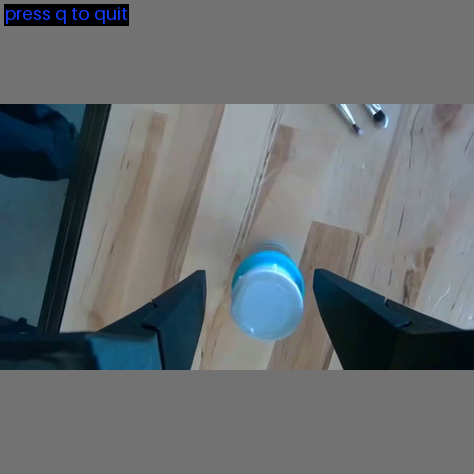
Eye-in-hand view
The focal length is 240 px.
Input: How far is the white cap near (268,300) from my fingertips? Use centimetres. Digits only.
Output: 2.4
